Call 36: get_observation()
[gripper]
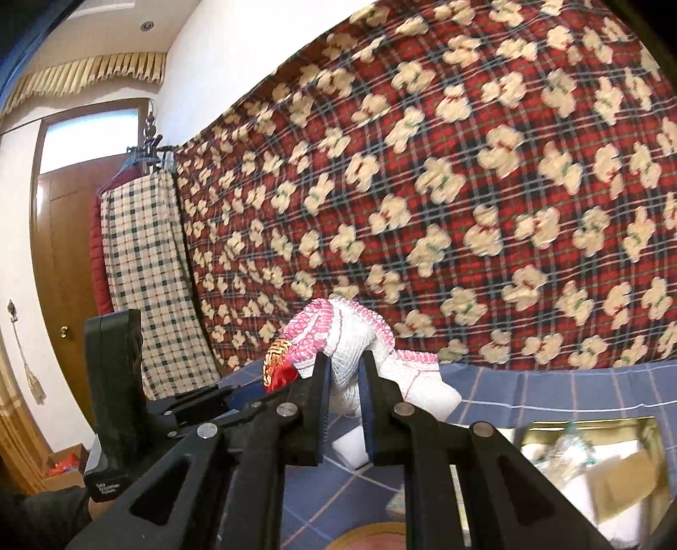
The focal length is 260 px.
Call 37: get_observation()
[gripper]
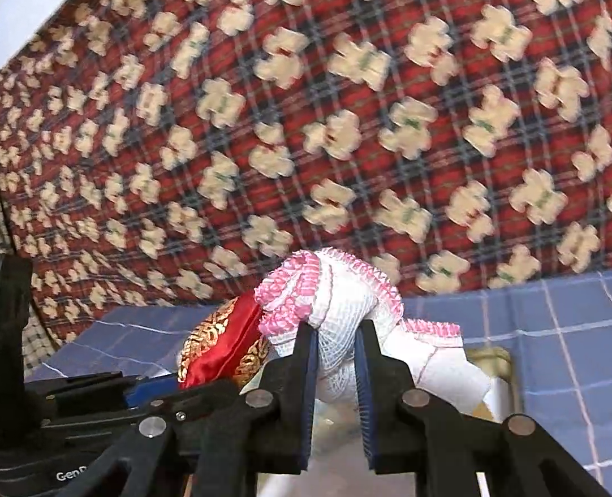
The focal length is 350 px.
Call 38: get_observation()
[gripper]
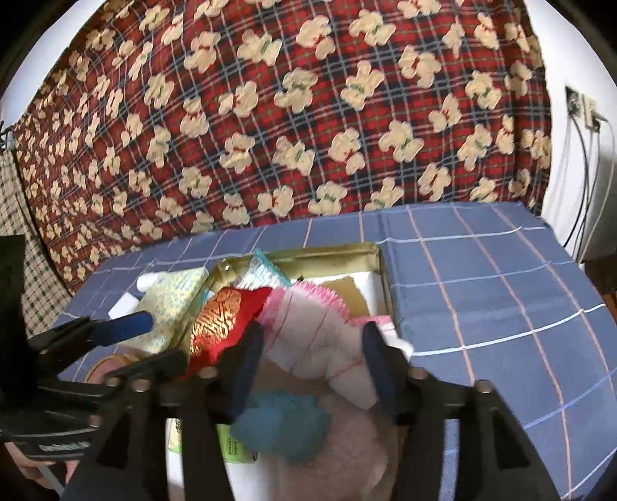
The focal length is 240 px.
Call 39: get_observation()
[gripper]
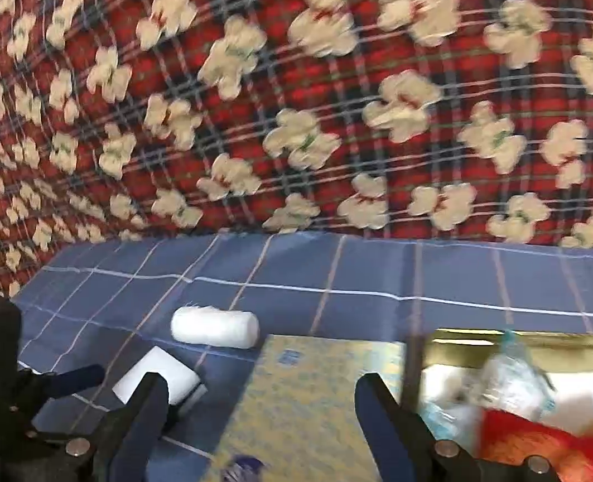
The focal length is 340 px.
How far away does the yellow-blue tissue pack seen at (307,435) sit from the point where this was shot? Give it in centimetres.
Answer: 15.5
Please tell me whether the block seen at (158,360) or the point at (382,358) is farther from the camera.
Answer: block seen at (158,360)
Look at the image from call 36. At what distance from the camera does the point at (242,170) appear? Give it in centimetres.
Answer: 63.6
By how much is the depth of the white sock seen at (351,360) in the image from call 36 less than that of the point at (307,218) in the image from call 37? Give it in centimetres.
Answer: 37.0
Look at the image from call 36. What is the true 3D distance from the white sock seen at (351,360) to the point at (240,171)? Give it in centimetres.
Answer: 70.9
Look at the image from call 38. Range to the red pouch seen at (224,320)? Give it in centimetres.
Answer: 16.0
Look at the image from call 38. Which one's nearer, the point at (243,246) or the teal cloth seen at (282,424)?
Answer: teal cloth seen at (282,424)
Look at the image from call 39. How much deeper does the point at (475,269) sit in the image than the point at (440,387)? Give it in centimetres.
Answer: 12.4
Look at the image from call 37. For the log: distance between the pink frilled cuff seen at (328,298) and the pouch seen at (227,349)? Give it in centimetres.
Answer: 8.3
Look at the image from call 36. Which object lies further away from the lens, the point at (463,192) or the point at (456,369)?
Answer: point at (456,369)
